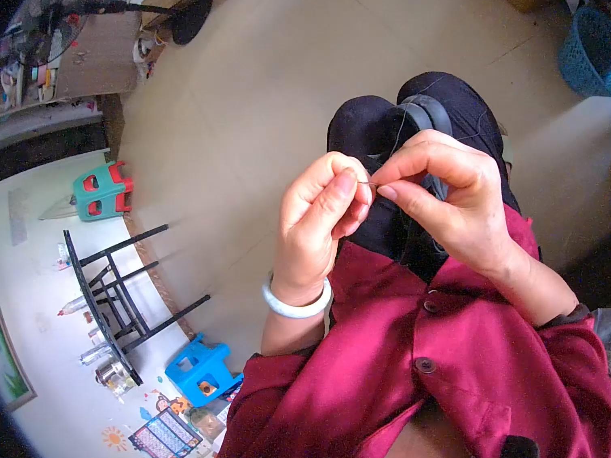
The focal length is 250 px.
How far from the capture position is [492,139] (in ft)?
0.805

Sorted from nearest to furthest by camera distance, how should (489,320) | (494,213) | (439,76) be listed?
(494,213) → (489,320) → (439,76)

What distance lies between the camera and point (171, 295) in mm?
1807

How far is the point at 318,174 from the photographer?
171mm

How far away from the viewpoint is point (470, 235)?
0.437ft

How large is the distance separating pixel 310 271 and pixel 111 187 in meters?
2.102

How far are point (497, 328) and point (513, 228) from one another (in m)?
0.141

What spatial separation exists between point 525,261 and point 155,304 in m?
2.353

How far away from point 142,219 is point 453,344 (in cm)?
212.9

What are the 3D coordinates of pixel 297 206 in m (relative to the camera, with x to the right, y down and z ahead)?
(-0.006, -0.016, 0.178)

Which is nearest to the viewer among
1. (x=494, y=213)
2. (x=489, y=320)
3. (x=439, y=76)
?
(x=494, y=213)

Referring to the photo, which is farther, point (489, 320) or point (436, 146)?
point (489, 320)

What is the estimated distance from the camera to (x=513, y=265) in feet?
0.464

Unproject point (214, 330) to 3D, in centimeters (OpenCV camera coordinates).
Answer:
(-69.3, 75.4, 166.9)

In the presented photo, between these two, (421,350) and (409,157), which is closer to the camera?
(409,157)

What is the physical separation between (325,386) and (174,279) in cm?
188.3

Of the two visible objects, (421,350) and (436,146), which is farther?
(421,350)

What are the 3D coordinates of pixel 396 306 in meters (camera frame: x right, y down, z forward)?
(0.104, 0.092, 0.267)

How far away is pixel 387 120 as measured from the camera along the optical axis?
0.238 m

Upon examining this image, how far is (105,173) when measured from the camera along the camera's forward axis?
1458mm

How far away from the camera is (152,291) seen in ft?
5.969

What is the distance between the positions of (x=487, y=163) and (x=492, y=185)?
1.4cm

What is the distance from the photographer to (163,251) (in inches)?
65.93
